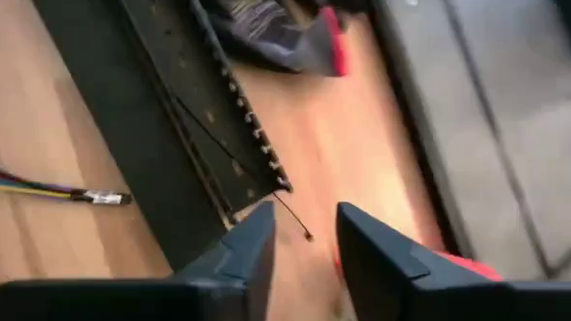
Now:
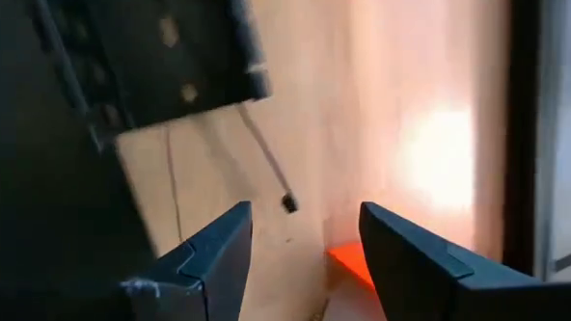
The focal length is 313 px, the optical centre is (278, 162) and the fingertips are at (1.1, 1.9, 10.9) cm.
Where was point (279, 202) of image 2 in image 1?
[302, 236]
